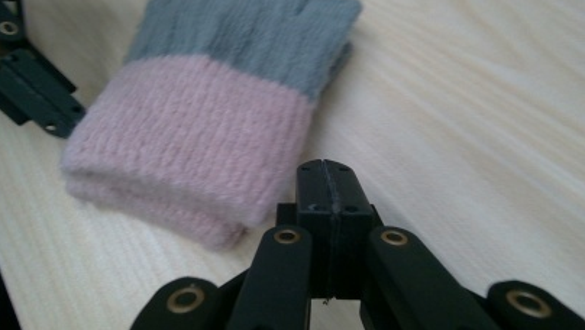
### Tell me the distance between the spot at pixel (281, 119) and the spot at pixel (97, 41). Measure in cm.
13.3 cm

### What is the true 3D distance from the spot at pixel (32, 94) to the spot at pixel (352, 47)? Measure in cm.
14.5 cm

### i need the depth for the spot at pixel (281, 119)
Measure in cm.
12.5 cm

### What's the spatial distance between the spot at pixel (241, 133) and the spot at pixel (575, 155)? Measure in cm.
13.8 cm

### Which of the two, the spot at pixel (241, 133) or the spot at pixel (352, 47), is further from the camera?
the spot at pixel (352, 47)

